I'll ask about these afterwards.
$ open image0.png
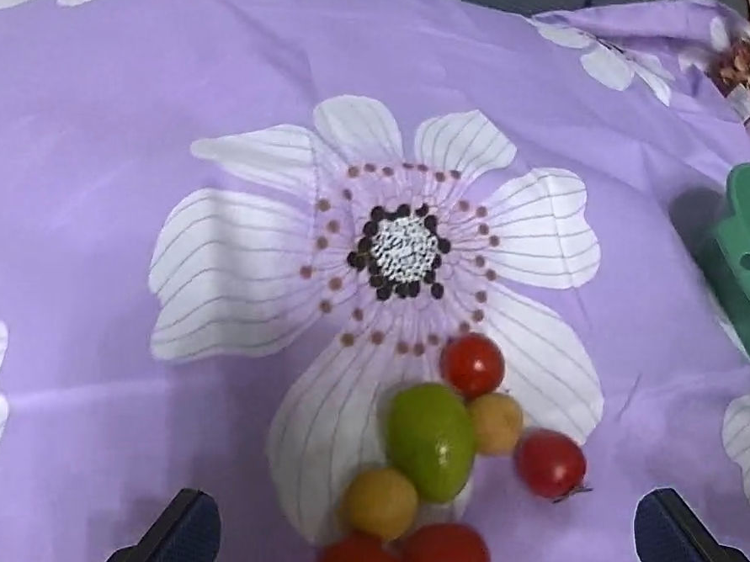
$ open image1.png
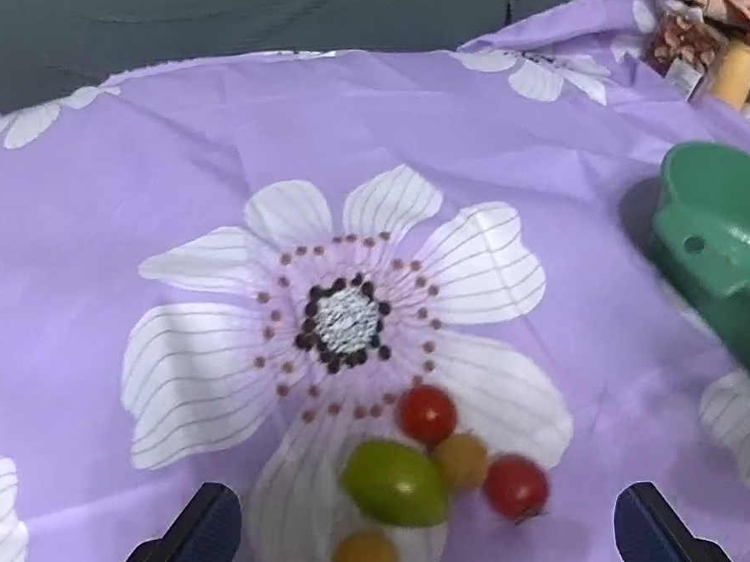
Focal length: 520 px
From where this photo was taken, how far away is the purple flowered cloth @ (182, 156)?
Estimated at 31.3 cm.
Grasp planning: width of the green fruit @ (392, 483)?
About 4.4 cm.
